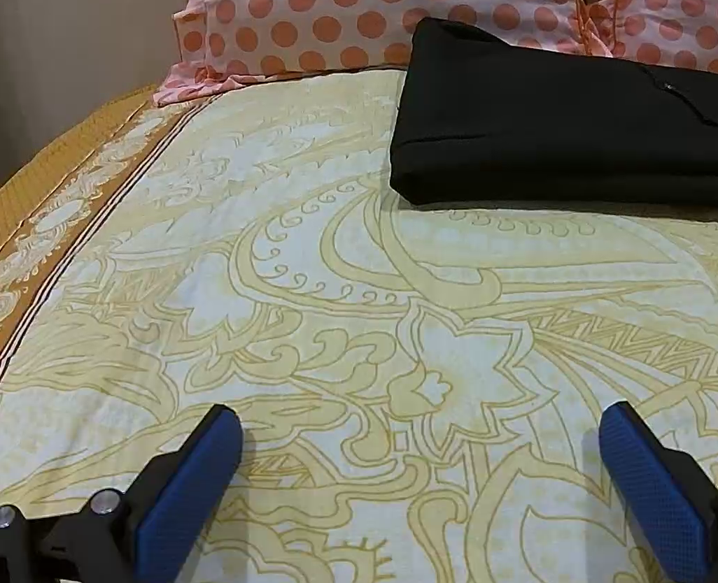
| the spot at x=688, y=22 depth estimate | 29.8 cm |
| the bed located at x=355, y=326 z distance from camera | 14.9 cm |
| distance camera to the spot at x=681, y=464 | 6.7 cm |
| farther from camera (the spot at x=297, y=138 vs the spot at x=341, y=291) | The spot at x=297, y=138 |
